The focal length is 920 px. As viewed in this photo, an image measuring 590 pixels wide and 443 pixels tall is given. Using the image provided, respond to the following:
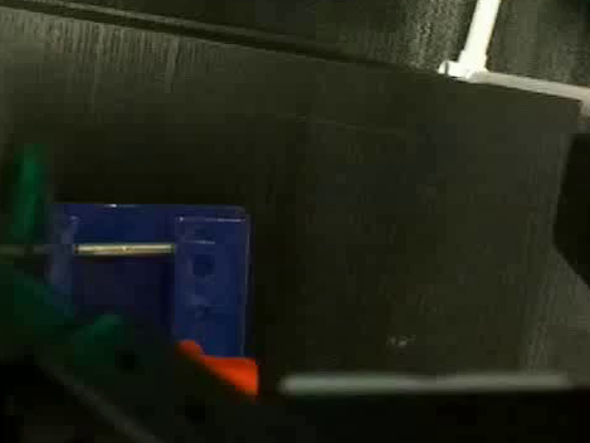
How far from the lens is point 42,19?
47.1cm

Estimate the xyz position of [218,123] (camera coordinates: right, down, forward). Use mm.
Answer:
(-42, -53, 497)

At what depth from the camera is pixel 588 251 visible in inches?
6.11

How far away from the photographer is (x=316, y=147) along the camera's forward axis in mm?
509

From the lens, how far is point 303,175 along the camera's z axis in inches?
20.08

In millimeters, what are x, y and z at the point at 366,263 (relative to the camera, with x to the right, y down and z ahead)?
(38, 22, 524)

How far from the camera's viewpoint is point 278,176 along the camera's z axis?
0.51 m

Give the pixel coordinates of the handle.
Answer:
(229, 368)

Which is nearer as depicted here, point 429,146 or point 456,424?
point 456,424

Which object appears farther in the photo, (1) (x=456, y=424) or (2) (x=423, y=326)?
(2) (x=423, y=326)

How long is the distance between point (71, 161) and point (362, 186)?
0.16m

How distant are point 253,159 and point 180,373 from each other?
1.376ft

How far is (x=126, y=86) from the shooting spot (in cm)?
48.6

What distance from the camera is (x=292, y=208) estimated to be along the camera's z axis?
1.680 ft

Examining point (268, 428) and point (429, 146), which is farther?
point (429, 146)

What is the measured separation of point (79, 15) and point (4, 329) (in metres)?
0.41

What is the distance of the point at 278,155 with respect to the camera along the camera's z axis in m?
0.51

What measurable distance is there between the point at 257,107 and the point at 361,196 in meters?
0.08
